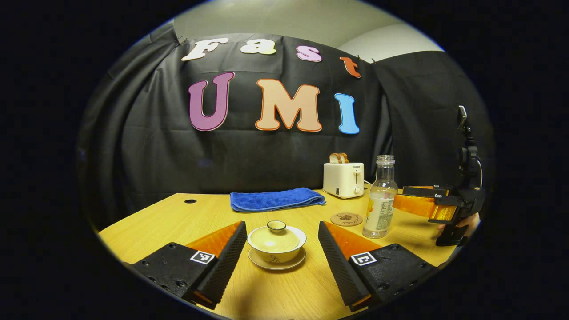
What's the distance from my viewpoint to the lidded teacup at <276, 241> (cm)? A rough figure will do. 17 cm, roughly.
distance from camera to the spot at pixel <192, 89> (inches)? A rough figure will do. 22 in from the camera.
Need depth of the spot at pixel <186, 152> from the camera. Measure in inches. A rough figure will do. Looks like 24 in.
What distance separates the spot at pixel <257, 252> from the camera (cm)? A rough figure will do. Roughly 17 cm from the viewpoint.
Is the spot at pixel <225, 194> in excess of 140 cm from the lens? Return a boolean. false
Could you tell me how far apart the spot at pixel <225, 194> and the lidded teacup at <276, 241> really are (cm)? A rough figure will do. That's roughly 62 cm.
